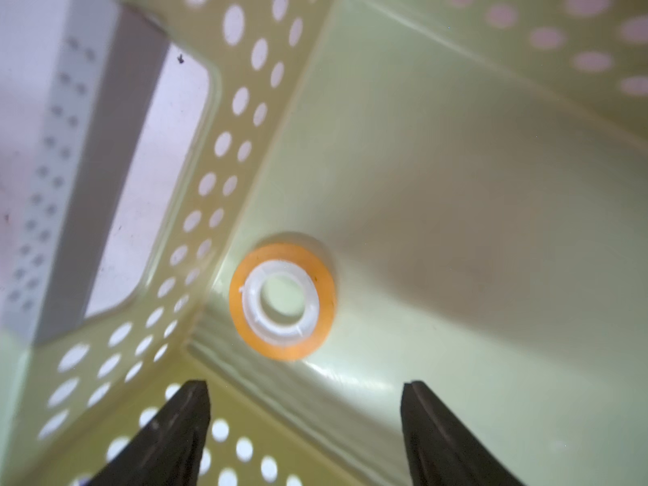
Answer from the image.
**Need to know the nearer one: the spot at (457, 327) or the spot at (339, 455). Answer in a sentence.**
The spot at (457, 327) sits closer.

**how far the spot at (238, 107) from the storage box located at (480, 168)
In inches, please. Tell me briefly.**
About 3.9 inches, straight-line.

**I want to know how far the storage box located at (480, 168) is from the camera. In inches, please. Tell me briefly.**
About 4.6 inches from the camera.

